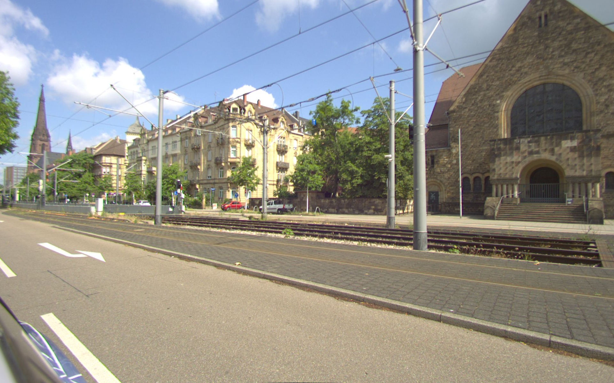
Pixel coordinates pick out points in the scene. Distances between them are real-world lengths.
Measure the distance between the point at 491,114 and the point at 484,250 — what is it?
92.5ft

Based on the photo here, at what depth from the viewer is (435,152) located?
3497cm

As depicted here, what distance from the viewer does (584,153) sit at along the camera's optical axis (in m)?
24.2

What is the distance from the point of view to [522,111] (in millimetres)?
30480

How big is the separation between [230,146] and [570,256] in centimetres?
5468

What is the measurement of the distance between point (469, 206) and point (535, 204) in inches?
267

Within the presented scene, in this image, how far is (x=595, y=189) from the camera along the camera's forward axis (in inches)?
949

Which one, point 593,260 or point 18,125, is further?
point 18,125

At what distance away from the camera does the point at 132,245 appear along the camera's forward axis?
9.24m

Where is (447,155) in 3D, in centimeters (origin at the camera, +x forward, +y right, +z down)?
(3420, 1553, -367)

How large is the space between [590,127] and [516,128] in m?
5.31

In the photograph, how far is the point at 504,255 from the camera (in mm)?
7876

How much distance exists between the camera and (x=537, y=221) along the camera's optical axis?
2389cm

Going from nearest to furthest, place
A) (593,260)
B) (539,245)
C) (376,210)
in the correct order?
(593,260) → (539,245) → (376,210)

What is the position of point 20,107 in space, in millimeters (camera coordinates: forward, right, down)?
(50399, -44449, -12702)

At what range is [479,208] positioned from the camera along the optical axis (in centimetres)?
3194

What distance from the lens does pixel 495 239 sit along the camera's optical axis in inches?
439

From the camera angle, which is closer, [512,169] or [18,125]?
[512,169]

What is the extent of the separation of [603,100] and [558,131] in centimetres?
366

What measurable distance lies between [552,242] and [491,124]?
955 inches

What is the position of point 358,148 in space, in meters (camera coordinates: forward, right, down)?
(34.88, 6.16, -4.48)

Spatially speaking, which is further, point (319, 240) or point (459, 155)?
point (459, 155)

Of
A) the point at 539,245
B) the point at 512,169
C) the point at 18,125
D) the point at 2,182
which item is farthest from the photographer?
the point at 2,182
